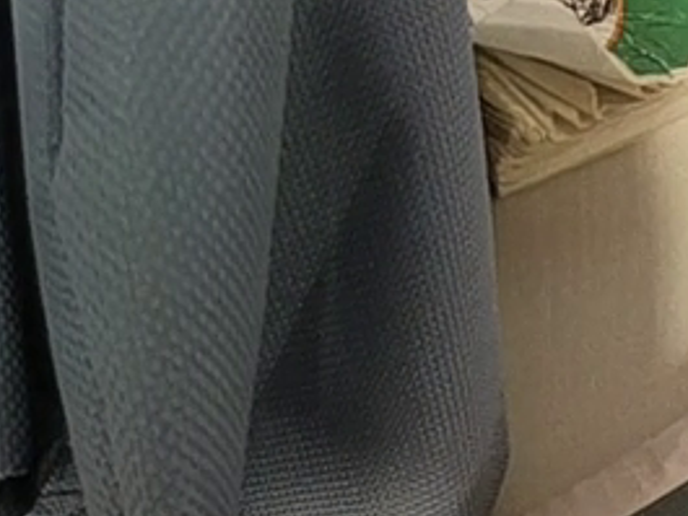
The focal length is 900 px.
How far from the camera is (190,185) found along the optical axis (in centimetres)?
8.2

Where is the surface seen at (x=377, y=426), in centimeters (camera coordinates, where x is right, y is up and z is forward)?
(0.4, -2.0, 10.6)

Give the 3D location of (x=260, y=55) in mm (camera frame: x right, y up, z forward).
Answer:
(-8, 20, 85)

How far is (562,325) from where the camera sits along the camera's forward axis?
14.3cm

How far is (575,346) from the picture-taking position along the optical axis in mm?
142

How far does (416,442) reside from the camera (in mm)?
109

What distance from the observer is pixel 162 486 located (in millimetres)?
77

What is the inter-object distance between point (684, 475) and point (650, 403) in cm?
1.4

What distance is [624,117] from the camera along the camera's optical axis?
0.12 m

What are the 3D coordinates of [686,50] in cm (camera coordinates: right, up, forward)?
(4.9, 2.7, 11.6)

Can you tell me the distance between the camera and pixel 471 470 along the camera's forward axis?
11.4 cm

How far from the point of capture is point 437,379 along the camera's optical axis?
0.11m

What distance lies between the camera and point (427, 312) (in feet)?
0.36
